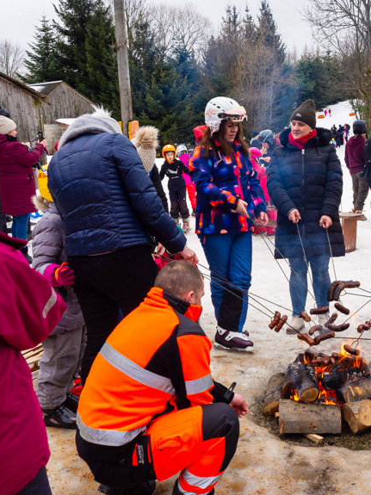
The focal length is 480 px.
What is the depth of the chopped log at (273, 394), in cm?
355.6
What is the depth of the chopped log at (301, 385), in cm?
344.3
